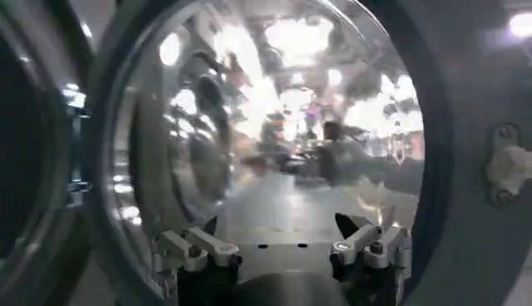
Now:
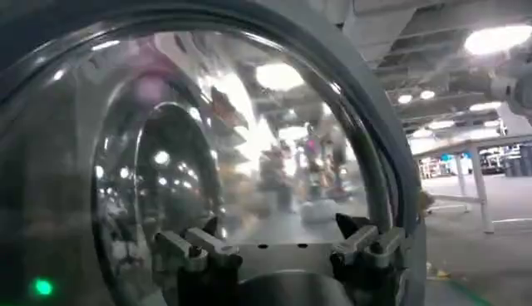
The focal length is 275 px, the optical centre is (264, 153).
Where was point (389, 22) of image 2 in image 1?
out of view
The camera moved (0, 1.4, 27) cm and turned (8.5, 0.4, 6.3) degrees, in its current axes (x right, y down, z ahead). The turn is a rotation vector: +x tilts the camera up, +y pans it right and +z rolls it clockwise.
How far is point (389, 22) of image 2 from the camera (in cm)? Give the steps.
Match in image 1: out of view, so can't triangulate
Estimated depth ≈ 479.4 cm
